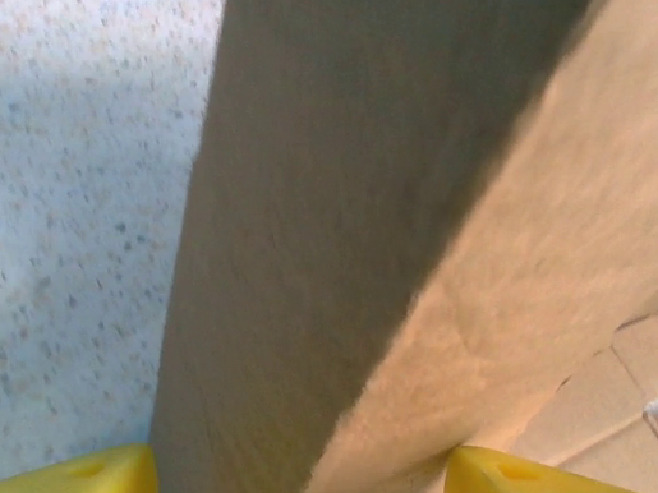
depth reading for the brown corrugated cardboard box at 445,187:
0.039 meters
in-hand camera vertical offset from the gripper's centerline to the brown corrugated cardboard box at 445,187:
0.062 meters up
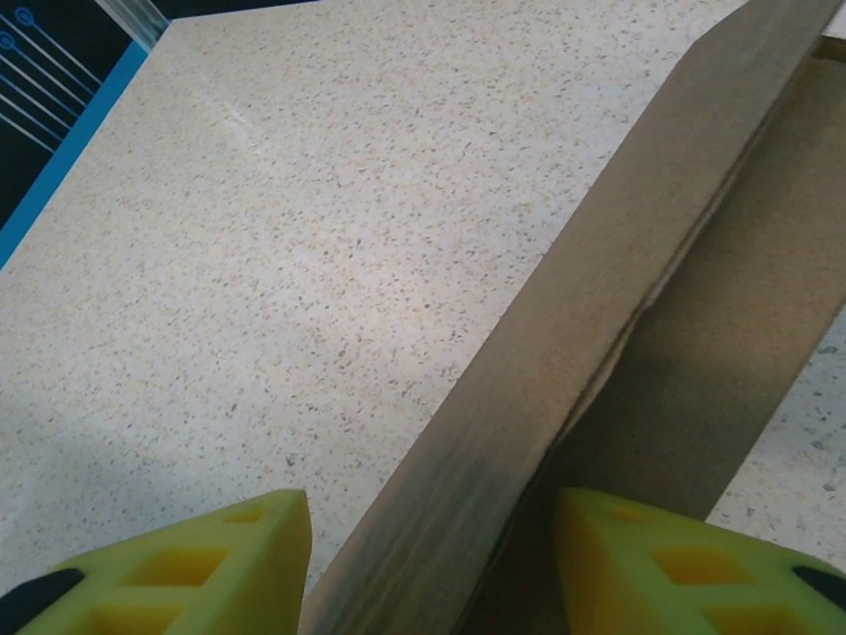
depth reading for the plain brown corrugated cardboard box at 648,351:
0.098 meters
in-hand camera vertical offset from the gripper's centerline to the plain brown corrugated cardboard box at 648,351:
0.024 meters up
